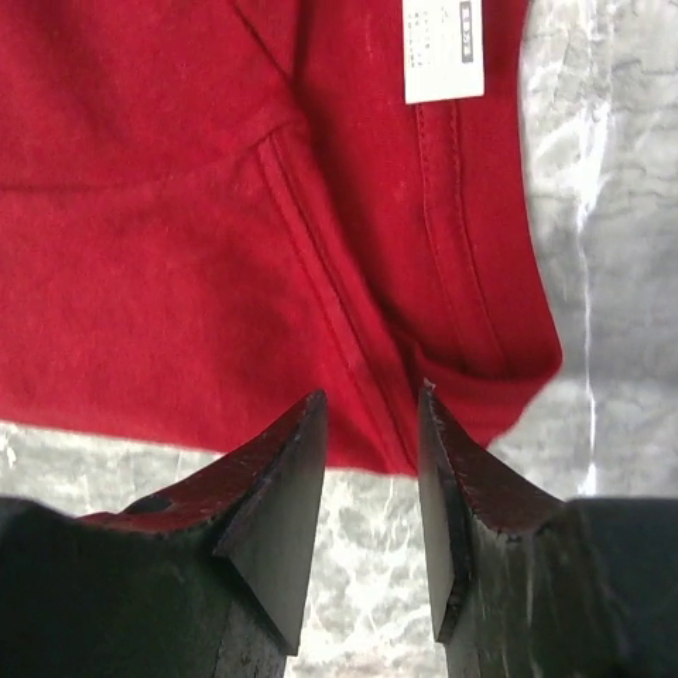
**Question:** Give the along-axis distance from the fingertip plane to the fabric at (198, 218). Answer in cm. Digits only.
**Answer:** 3.9

**Question:** teleop check: sideways distance from claw to the fabric? Answer in cm. Digits only. Positive means right.
**Answer:** -4.7

**Question:** How far am I from the small white neck label, measured at the fingertips? Answer in cm. Digits only.
**Answer:** 9.2

